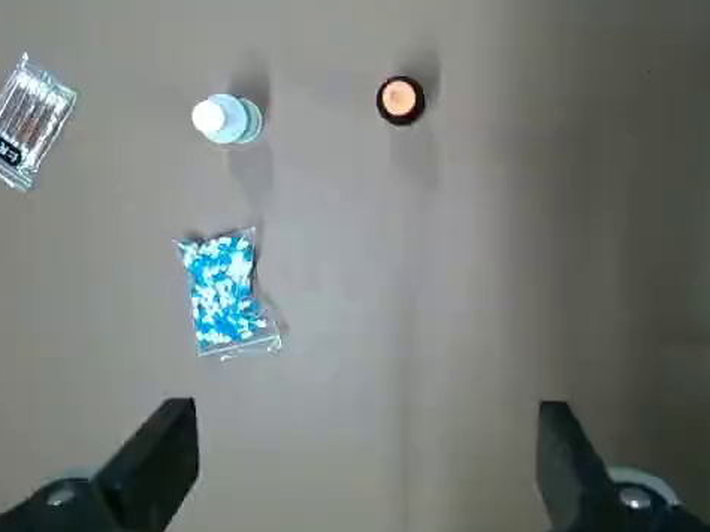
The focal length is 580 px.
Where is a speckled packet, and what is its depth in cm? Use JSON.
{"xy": [235, 325], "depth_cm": 63.3}
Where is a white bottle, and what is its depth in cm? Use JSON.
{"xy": [224, 117], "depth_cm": 52.3}
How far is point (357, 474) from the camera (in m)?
0.66
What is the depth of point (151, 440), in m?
0.12
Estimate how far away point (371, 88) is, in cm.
60.3
